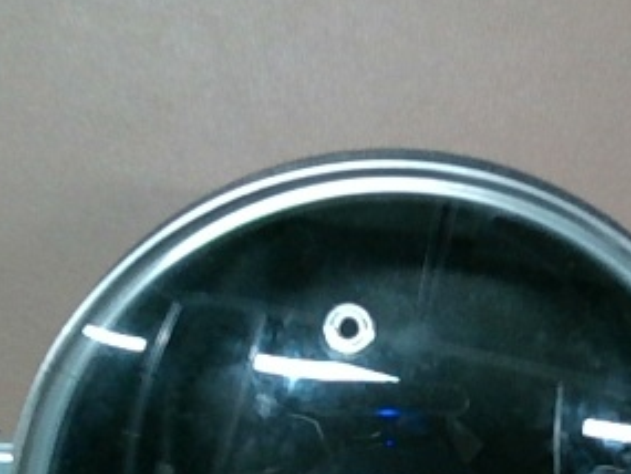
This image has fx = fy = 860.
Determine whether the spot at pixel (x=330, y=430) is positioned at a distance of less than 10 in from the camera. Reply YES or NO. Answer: YES
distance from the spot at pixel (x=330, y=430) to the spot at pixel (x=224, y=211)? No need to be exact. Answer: 5 cm
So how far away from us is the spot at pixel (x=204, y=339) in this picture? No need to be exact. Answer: 18 cm
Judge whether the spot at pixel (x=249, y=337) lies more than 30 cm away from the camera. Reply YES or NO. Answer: NO
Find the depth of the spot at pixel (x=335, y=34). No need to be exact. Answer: 28 cm
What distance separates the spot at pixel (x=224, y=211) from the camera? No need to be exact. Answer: 18 cm
